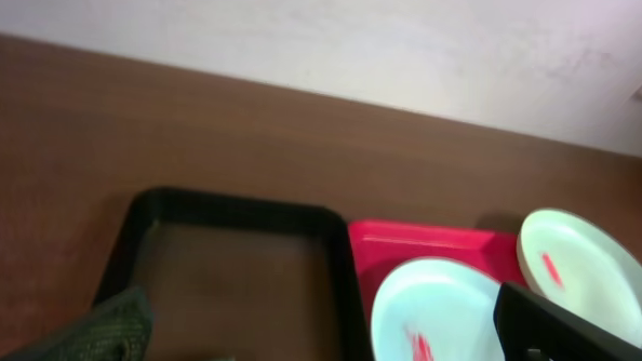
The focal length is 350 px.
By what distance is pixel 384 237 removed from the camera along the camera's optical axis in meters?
0.389

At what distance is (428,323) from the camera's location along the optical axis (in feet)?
1.045

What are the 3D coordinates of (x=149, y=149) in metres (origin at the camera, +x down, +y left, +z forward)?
(-0.034, 0.190, 0.389)

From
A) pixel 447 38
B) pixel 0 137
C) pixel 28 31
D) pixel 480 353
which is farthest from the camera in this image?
pixel 447 38

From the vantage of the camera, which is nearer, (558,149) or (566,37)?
(566,37)

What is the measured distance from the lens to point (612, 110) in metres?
0.747

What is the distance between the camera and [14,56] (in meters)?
0.441

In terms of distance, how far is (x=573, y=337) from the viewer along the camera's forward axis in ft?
0.217

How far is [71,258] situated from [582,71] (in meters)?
0.844

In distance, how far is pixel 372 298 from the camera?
0.326 meters

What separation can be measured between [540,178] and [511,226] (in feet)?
0.654

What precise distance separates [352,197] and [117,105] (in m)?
0.310

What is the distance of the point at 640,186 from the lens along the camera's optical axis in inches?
28.86

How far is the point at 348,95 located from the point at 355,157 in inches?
6.84

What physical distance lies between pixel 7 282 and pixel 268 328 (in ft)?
0.621

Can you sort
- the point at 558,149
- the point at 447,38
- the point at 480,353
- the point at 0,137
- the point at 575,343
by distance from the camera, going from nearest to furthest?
the point at 575,343, the point at 480,353, the point at 0,137, the point at 447,38, the point at 558,149

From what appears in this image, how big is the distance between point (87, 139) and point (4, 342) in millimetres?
214

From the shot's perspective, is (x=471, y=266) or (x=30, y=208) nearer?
(x=30, y=208)

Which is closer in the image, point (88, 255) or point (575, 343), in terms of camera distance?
point (575, 343)

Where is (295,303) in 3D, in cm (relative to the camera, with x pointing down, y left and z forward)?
(10.4, 2.2, 29.9)

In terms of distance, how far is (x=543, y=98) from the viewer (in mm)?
695

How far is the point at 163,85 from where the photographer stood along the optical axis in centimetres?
48.7

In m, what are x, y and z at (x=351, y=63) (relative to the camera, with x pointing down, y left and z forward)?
(-0.194, -0.051, 0.580)
